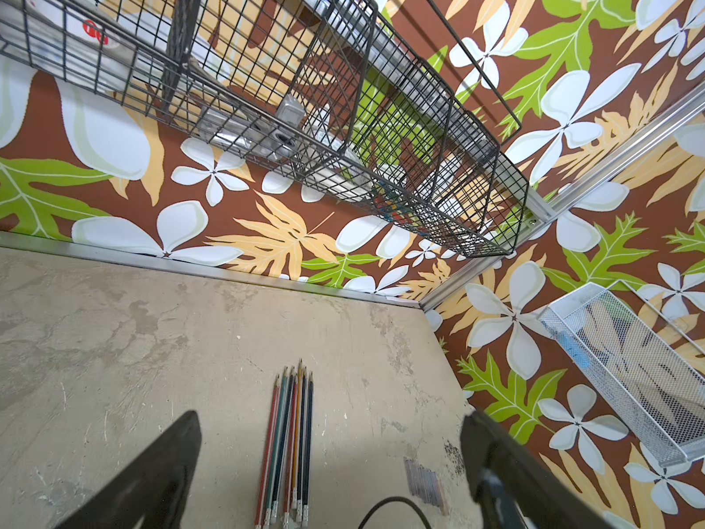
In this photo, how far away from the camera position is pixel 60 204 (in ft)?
1.118

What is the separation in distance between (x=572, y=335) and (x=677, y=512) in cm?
31.2

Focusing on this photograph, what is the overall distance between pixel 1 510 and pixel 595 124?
91.2 centimetres

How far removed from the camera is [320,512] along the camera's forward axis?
0.379 meters

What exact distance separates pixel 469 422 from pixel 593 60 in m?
0.578

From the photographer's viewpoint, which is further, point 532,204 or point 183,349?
point 532,204

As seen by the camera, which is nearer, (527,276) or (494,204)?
(494,204)

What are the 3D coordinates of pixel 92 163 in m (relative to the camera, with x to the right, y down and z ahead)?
(-0.298, -0.108, 0.319)

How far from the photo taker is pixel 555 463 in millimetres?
676

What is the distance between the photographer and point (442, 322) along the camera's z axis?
3.024ft

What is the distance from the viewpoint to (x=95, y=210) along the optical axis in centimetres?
36.3

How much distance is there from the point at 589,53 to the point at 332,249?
18.84 inches

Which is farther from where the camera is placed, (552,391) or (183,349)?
(552,391)

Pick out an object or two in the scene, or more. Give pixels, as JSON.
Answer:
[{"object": "white roll", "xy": [97, 35]}]

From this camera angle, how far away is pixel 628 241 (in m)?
0.652

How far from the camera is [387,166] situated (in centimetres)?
46.3

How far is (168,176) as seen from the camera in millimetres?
363

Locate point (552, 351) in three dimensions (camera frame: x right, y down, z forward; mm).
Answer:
(455, 186, 712)
